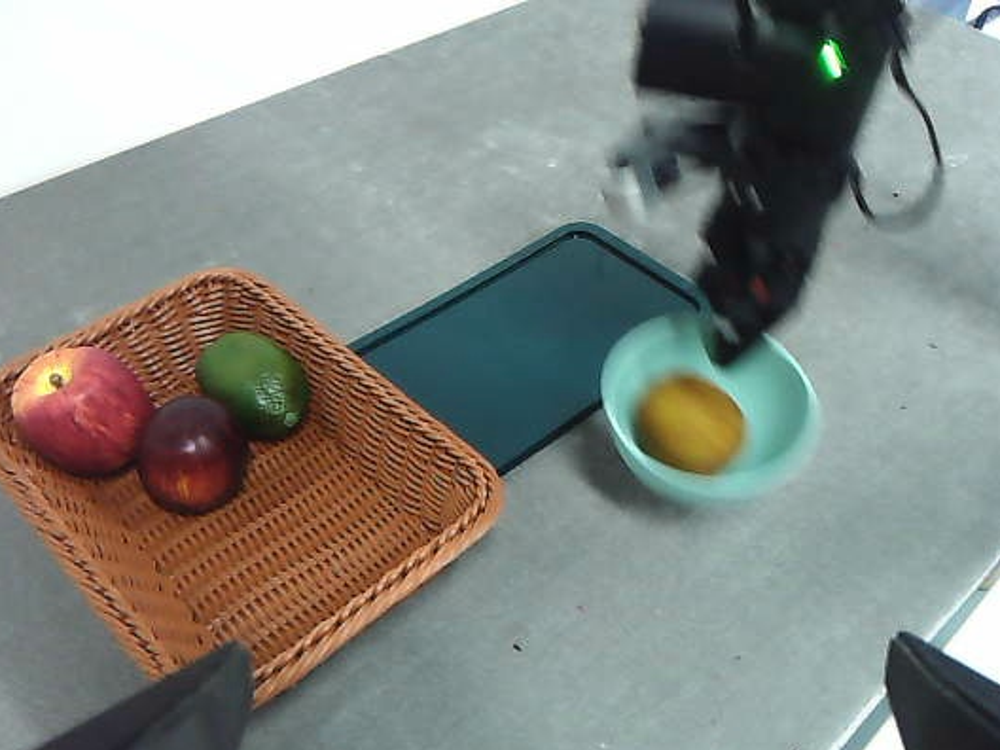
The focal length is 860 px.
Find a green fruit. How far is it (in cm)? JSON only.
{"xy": [252, 383], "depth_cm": 52.3}
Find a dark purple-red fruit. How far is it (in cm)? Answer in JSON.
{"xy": [192, 457], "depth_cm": 48.4}
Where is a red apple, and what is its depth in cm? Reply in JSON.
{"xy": [78, 410], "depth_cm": 48.8}
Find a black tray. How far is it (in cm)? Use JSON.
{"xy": [521, 339], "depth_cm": 63.9}
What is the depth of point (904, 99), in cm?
89.2
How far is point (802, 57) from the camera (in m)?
0.393
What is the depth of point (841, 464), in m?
0.569
